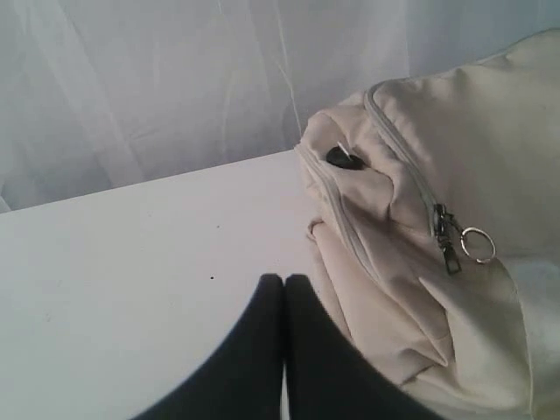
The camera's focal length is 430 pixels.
(1) Figure out whether the spot at pixel (246,392) or the spot at pixel (155,324) is nearer the camera.
a. the spot at pixel (246,392)
b. the spot at pixel (155,324)
Solution: a.
(2) I want to know how far the spot at pixel (78,169) is from the camera.
a. 480 mm
b. 810 mm
Solution: b.
(3) Depth estimate for the spot at pixel (257,117), please.
a. 494 mm
b. 305 mm
c. 802 mm
Solution: c.
(4) between the spot at pixel (230,87) and the spot at pixel (21,353) which is further from camera
a. the spot at pixel (230,87)
b. the spot at pixel (21,353)
Solution: a.
(5) So how far away from us is the spot at pixel (175,257) in this picture?
a. 570 mm
b. 283 mm
Solution: a.
